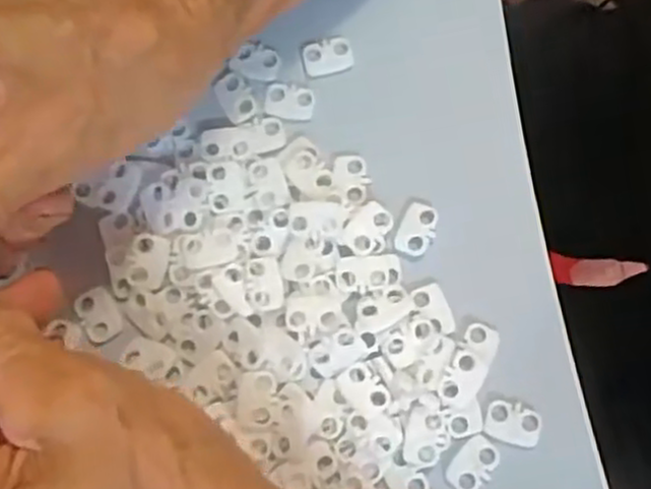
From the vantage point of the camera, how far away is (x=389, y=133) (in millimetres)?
270

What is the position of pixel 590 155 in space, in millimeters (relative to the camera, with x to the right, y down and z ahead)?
(179, -60, 492)

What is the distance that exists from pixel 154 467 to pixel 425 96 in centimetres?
15.7

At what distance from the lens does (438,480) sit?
0.24 m

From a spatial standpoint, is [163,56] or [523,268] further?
[523,268]

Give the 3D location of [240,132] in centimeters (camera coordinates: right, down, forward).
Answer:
(-3.0, -4.0, 27.4)

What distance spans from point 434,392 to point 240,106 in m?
0.12

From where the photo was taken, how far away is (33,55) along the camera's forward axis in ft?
0.68

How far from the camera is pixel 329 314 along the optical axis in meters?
0.25

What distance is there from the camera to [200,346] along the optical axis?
261 millimetres

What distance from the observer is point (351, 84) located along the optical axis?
0.898 feet

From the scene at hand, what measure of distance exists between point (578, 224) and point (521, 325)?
278 mm

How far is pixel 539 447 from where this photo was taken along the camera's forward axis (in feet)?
0.78

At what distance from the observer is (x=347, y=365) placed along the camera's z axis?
0.820 feet

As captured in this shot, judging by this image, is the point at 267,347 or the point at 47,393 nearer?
the point at 47,393

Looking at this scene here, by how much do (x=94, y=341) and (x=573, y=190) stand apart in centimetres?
34.5

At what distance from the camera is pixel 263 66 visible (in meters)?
0.28

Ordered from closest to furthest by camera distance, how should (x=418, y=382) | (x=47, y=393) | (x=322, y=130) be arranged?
(x=47, y=393)
(x=418, y=382)
(x=322, y=130)

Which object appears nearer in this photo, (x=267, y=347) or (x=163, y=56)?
(x=163, y=56)

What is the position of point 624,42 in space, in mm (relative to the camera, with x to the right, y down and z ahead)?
(195, -132, 472)

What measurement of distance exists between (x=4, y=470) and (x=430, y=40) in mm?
192

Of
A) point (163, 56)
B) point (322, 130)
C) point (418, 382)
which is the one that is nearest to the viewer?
point (163, 56)

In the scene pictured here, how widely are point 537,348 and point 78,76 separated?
0.529 feet
